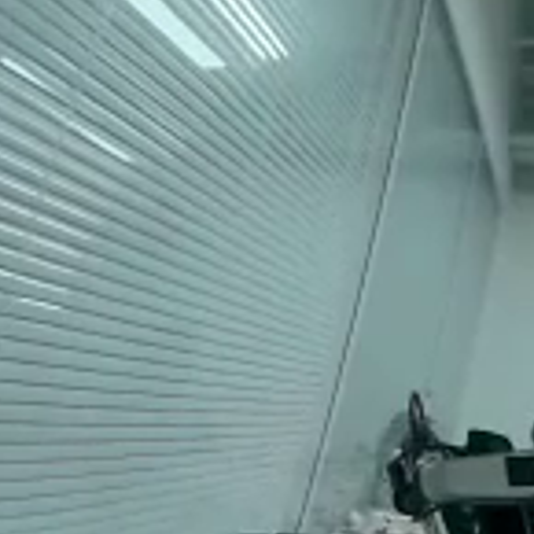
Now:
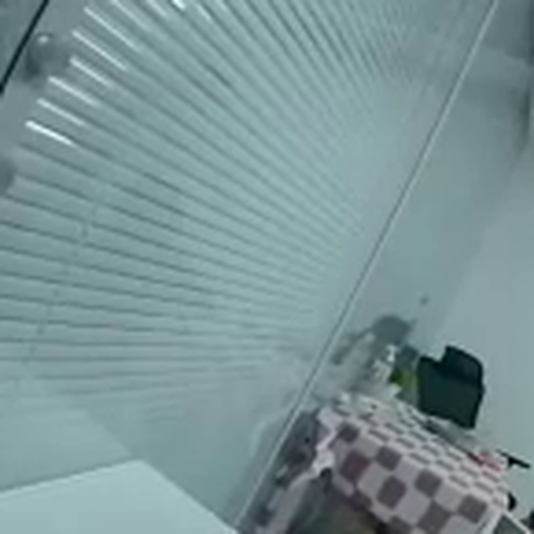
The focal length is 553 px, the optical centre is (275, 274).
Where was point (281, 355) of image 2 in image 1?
[255, 494]
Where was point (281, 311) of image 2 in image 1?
[239, 451]
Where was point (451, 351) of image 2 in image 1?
[474, 434]
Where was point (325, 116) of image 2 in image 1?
[228, 253]
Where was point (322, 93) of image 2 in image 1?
[216, 233]
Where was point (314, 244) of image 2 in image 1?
[259, 378]
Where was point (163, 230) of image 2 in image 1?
[56, 409]
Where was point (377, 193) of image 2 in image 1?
[324, 308]
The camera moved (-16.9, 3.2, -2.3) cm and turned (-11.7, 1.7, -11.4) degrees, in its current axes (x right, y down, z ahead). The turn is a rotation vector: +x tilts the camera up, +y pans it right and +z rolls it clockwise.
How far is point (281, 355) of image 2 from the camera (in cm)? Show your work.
In image 1: (255, 494)
Lens distortion: too large to triangulate
Depth by eye ≈ 129.4 cm
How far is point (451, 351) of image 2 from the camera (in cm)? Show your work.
In image 1: (474, 434)
Lens distortion: too large to triangulate
Depth by eye ≈ 387.4 cm
